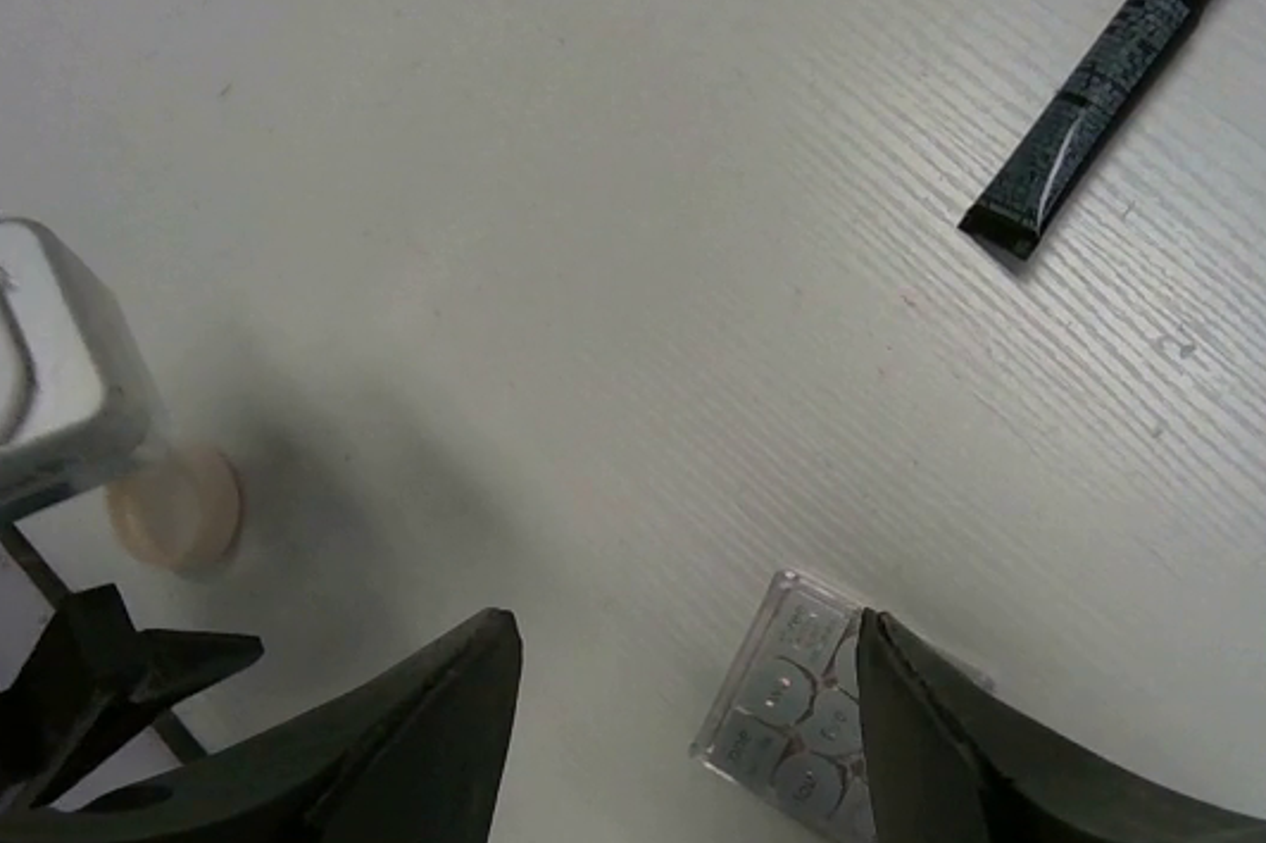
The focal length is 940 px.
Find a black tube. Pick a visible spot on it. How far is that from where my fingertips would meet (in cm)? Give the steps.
Where the fingertips would meet: pixel (687, 632), depth: about 14.9 cm
Black tube: pixel (1157, 20), depth: about 23.0 cm
Ahead = object depth - fingertip depth = 23.0 - 14.9 = 8.1 cm
Right of the fingertips: about 11.4 cm
Down from the fingertips: about -14.4 cm
Distance = sqrt(ahead^2 + right^2 + down^2) = sqrt(8.1^2 + 11.4^2 + (-14.4)^2) = 20.1 cm
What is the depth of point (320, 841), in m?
0.078
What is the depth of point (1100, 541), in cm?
25.5
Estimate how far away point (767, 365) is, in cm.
28.2
